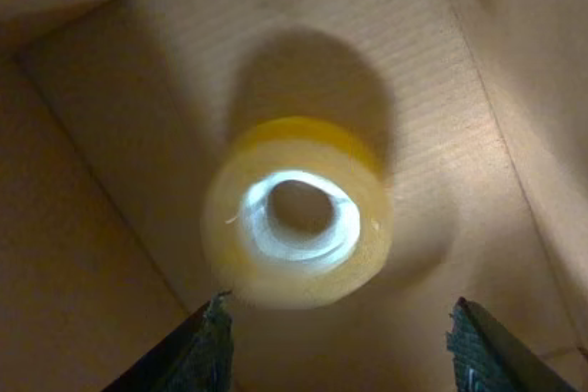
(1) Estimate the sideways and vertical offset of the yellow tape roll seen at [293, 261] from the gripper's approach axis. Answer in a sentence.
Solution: To center the yellow tape roll seen at [293, 261] on the tool axis, the gripper moves 1.7 cm to the left and 2.5 cm down.
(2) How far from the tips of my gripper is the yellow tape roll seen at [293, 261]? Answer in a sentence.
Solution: Distance from the claw tips to the yellow tape roll seen at [293, 261] is estimated at 6.1 cm.
